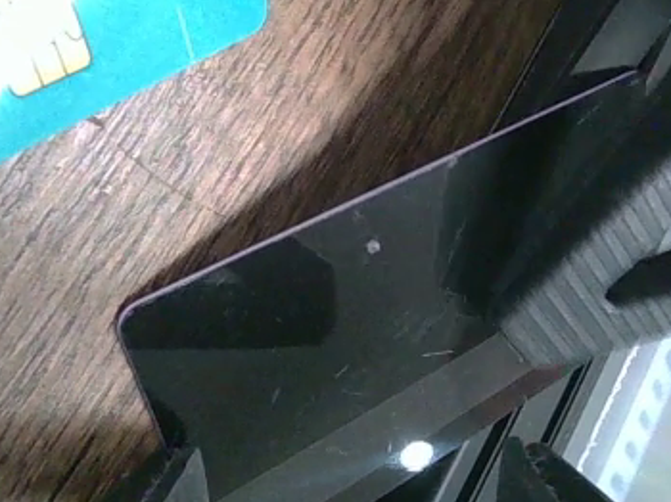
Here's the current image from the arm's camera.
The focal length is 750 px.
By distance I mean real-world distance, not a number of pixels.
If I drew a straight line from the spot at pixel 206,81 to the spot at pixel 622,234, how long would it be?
Approximately 0.055 m
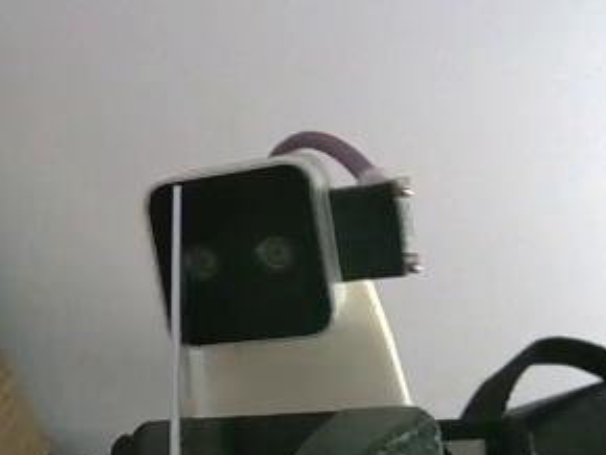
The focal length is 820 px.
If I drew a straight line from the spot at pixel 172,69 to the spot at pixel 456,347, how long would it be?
Approximately 0.342 m
